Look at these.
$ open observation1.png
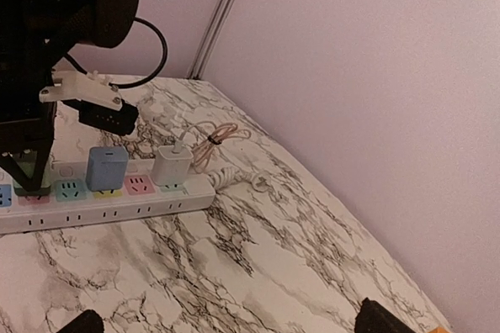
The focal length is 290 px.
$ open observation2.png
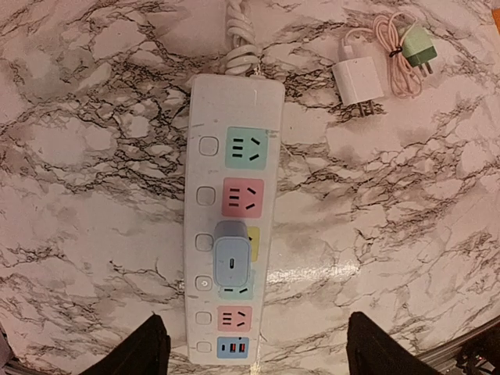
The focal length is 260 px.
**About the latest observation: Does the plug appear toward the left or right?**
right

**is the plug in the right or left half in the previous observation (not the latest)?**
left

